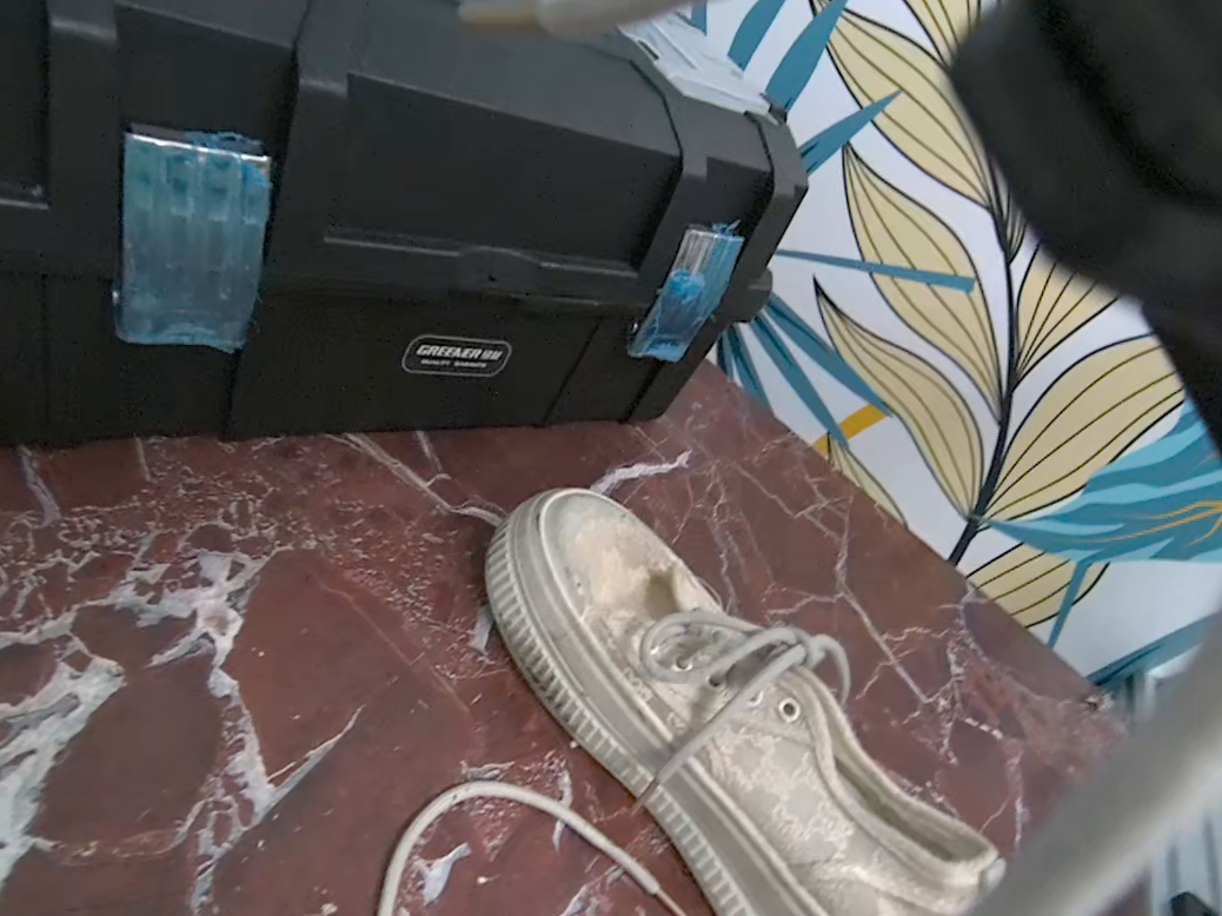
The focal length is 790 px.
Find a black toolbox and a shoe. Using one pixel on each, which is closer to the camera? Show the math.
Black toolbox: pixel (101, 10), depth ≈ 22.4 cm
Shoe: pixel (831, 868), depth ≈ 29.3 cm
Depths: 22.4 < 29.3
Closer: black toolbox
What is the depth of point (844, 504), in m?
0.591
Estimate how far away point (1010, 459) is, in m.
0.616
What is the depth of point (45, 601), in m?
0.289
